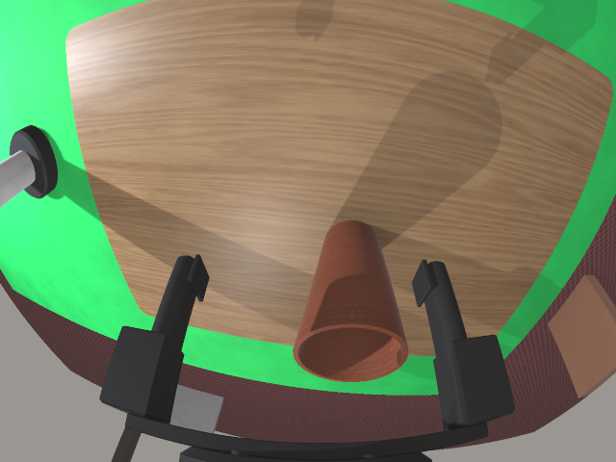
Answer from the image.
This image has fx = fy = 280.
Q: Point (188, 129) and the cup seen at (350, 302): which one is nearer to the camera?
A: the cup seen at (350, 302)
Q: Depth check: is point (412, 139) in front of point (76, 285) from the camera's point of view?
A: yes
Q: How far away from the viewer does point (52, 96) sit (inches)? Roughly is fine.
A: 7 inches
Q: Is it point (425, 174) or point (104, 211) that's farther from the camera?
A: point (104, 211)
Q: Tell me the distance from the viewpoint to point (411, 348). Use inches. Roughly is fine.
A: 13 inches
